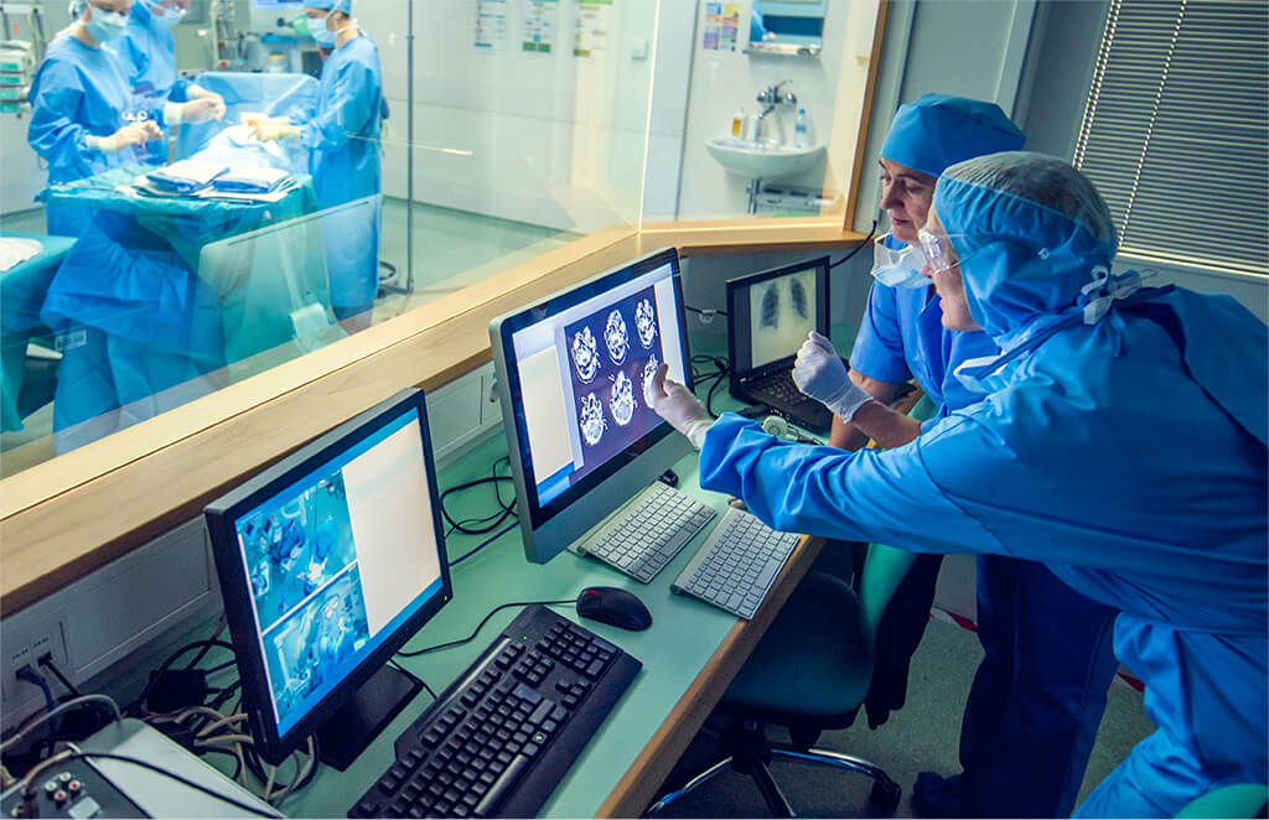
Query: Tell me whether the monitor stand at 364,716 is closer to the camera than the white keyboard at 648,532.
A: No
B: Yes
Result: B
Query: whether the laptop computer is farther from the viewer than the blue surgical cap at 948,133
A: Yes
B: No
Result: A
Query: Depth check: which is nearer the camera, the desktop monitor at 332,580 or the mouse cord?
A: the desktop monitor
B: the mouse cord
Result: A
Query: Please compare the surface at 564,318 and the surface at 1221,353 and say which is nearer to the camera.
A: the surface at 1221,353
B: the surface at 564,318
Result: A
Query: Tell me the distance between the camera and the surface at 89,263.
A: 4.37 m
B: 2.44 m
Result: B
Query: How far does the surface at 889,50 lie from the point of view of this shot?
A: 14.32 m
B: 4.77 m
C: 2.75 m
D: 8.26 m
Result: C
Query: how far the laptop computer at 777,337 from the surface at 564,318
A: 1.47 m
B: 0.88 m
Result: B
